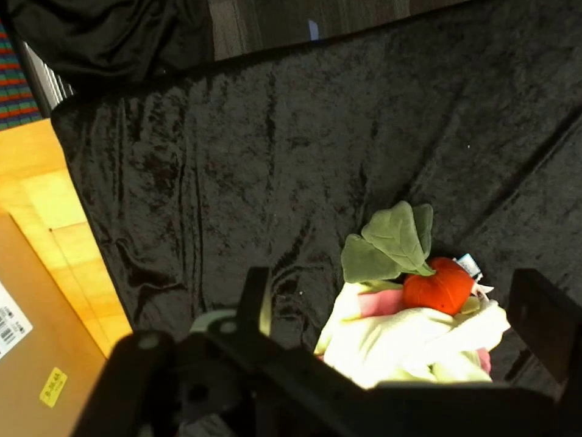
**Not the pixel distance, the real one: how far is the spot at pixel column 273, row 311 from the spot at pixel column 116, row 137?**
0.318 metres.

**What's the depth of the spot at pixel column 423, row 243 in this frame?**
0.513 metres.

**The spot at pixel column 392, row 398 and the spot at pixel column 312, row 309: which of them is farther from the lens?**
The spot at pixel column 312, row 309.

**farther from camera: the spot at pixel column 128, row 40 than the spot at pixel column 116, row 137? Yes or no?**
Yes.

